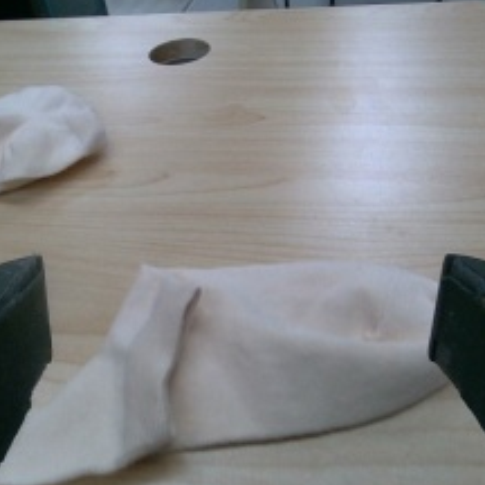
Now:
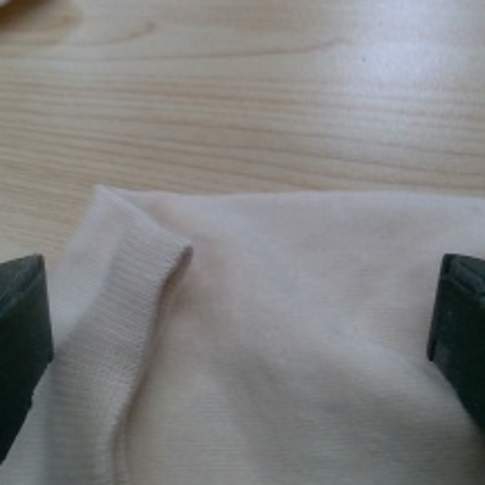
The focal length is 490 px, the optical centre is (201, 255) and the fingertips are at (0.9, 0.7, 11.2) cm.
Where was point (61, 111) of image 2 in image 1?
[111, 226]
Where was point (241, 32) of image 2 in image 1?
[222, 176]
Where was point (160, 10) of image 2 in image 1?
[171, 165]
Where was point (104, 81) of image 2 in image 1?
[138, 208]
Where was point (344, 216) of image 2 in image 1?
[289, 276]
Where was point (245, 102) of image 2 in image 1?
[228, 217]
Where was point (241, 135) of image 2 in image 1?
[226, 235]
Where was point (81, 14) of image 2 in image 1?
[120, 169]
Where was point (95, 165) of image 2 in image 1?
[136, 256]
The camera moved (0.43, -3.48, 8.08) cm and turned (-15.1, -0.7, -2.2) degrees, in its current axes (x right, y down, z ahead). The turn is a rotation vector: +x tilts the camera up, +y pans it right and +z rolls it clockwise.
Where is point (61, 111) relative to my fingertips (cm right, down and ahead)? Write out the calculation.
Same point in image 1: (111, 226)
Lens distortion: small
Without the rotation = (111, 226) rotated by (15.1, 0.7, 2.2) degrees = (116, 88)
Disparity in x = 116 - 61 = 55 px
Pixels from centre = 116 - 201 = -85 px
Depth = (focal length × move right - pixels from centre × move ahead) / disparity = (490 × 0.43 - (-85) × 8.08) / 55 = (210.7 - (-686.8)) / 55 = 897.5 / 55 = 16.3 cm
Right of the camera = (x - centre x) × depth / focal length = (61 - 201) × 16.3 / 490 = -4.7 cm
Down from the camera = (y - centre y) × depth / focal length = (111 - 255) × 16.3 / 490 = -4.8 cm
From the fingertips = (right, down, depth) - fingertips = (-4.7, -4.8, 16.3) - (0.9, 0.7, 11.2) = (-5.6, -5.5, 5.1) cm
Between the fingers? no
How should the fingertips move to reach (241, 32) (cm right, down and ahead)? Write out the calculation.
Same point in image 1: (222, 176)
Lens distortion: small
Without the rotation = (222, 176) rotated by (15.1, 0.7, 2.2) degrees = (236, 35)
Disparity in x = 236 - 241 = -5 px, too small to triangulate
Estimated depth ≈ 16.5 cm
Right of the camera = (x - centre x) × depth / focal length = (241 - 201) × 16.5 / 490 = 1.3 cm
Down from the camera = (y - centre y) × depth / focal length = (32 - 255) × 16.5 / 490 = -7.5 cm
From the fingertips = (right, down, depth) - fingertips = (1.3, -7.5, 16.5) - (0.9, 0.7, 11.2) = (0.4, -8.2, 5.3) cm
Between the fingers? no
